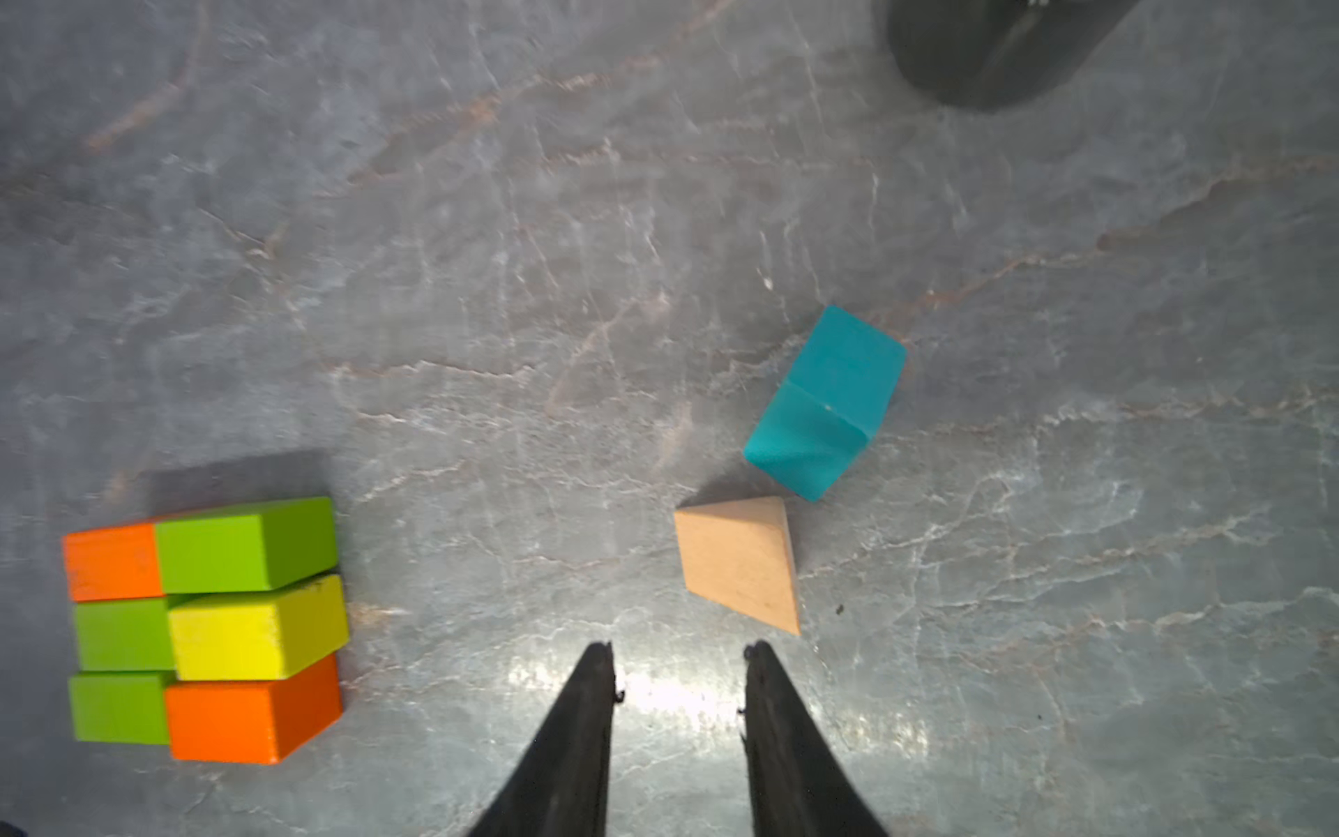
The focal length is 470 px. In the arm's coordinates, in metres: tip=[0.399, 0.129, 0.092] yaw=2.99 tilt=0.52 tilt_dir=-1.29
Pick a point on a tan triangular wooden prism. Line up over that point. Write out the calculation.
Tan triangular wooden prism: pixel (736, 556)
Spot straight below the gripper: (719, 569)
Offset right in the picture ≈ 0.006 m
Offset up in the picture ≈ 0.005 m
Picture right, in the arm's axes = (cos(yaw), sin(yaw)) = (cos(2.99), sin(2.99)) = (-0.989, 0.151)
Picture up, in the arm's axes = (-sin(yaw), cos(yaw)) = (-0.151, -0.989)
Move = offset right × picture right + offset up × picture up = 0.006 × (-0.989, 0.151) + 0.005 × (-0.151, -0.989) = (-0.007, -0.004) m
Target = tip + move = (0.399, 0.129) + (-0.007, -0.004) = (0.392, 0.125) m
Distance to move = √((-0.007)² + (-0.004)²) = 0.008 m
Lined up before moving (within 0.02 m)? 0.008 < 0.02, so yes
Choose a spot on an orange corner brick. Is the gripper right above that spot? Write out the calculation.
Orange corner brick: pixel (244, 722)
Spot straight below the gripper: (719, 569)
Offset right in the picture ≈ -0.193 m
Offset up in the picture ≈ -0.069 m
Picture right, in the arm's axes = (cos(yaw), sin(yaw)) = (cos(2.99), sin(2.99)) = (-0.989, 0.151)
Picture up, in the arm's axes = (-sin(yaw), cos(yaw)) = (-0.151, -0.989)
Move = offset right × picture right + offset up × picture up = -0.193 × (-0.989, 0.151) + (-0.069) × (-0.151, -0.989) = (0.201, 0.039) m
Target = tip + move = (0.399, 0.129) + (0.201, 0.039) = (0.600, 0.168) m
Distance to move = √(0.201² + 0.039²) = 0.205 m
Lined up (within 0.02 m)? 0.205 ≥ 0.02, so no
